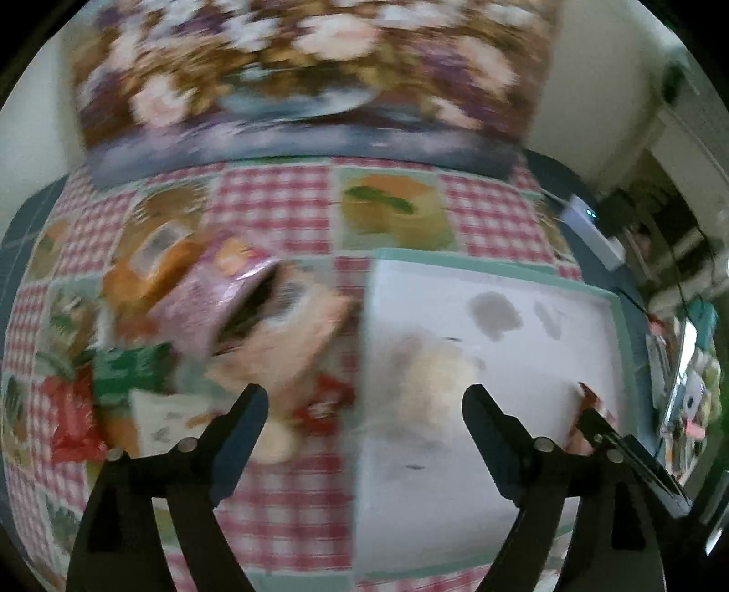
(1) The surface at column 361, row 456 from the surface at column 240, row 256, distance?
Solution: 15.3 centimetres.
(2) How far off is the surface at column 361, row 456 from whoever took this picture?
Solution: 14.4 centimetres.
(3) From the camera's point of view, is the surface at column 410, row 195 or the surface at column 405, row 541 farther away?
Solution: The surface at column 410, row 195.
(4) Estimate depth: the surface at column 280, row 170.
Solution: 26.4 centimetres.
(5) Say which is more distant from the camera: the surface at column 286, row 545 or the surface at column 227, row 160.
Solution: The surface at column 227, row 160.
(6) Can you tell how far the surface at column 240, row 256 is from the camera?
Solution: 18.1 centimetres.
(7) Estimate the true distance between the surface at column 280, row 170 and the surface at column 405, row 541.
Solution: 35.6 centimetres.
